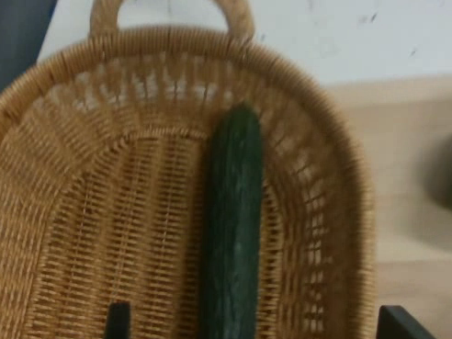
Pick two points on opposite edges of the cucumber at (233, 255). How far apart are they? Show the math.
Real size ~ 3.6 cm
Endpoints: (201, 254), (259, 256)
Size in pixels = sqrt((259 - 201)**2 + (256 - 254)**2) = 58 px
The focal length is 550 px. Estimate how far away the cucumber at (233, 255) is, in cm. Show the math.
Depth = focal length * real size / size in pixels = 550 * 3.6 / 58 = 34.1 cm
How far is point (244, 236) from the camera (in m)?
0.343
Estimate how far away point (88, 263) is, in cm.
39.5
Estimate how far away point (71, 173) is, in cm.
41.1
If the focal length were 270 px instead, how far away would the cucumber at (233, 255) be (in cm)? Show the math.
Depth = focal length * real size / size in pixels = 270 * 3.6 / 58 = 16.8 cm
